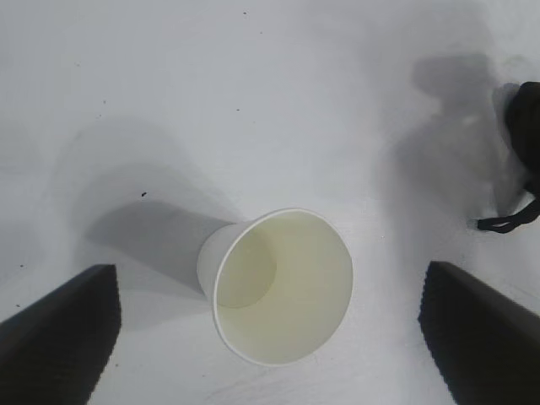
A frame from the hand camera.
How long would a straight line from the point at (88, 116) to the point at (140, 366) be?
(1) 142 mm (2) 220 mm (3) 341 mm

1

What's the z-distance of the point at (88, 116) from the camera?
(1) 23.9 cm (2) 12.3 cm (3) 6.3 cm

1

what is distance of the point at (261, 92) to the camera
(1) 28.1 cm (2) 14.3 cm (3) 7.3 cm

1

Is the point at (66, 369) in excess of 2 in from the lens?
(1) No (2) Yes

2

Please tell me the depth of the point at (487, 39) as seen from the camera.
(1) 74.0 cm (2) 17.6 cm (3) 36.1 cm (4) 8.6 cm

3

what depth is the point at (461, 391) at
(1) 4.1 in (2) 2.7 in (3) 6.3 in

1

